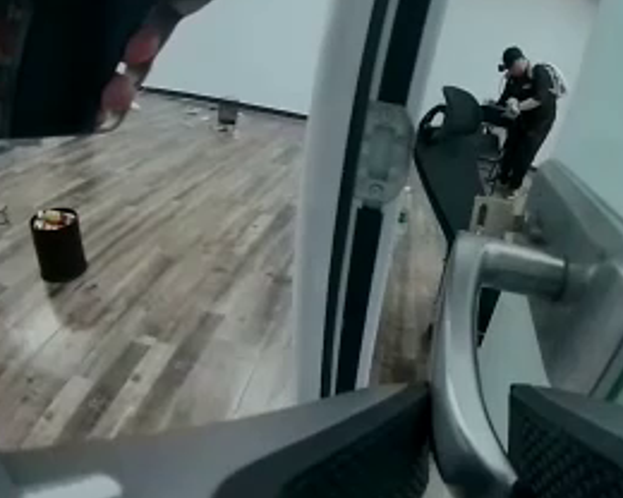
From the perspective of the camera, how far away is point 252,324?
149.9 cm

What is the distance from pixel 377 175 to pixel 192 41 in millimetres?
4659

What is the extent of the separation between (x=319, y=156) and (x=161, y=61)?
16.045ft

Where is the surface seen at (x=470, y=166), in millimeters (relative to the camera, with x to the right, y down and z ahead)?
(504, -271, 1083)

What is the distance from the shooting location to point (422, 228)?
2.219 meters

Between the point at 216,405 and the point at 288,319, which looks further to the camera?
the point at 288,319

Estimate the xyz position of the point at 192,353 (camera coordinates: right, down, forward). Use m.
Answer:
(-0.426, 0.361, 1.359)

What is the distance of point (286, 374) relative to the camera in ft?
4.240

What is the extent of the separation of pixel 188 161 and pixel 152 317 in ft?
5.503

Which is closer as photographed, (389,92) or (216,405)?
(389,92)

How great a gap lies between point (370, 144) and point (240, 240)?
1814mm

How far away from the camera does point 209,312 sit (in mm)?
1545

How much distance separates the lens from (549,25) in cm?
281.6

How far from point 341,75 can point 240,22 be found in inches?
171.76

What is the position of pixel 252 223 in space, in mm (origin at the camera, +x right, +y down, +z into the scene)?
(-331, -138, 2167)

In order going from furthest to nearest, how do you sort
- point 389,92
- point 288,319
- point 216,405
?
point 288,319, point 216,405, point 389,92

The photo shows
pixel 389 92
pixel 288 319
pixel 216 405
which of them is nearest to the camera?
pixel 389 92

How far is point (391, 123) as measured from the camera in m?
0.227

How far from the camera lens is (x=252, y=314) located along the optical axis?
154.3cm

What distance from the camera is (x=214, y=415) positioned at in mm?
1142

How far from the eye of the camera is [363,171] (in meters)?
0.243

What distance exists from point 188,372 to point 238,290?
0.456 metres
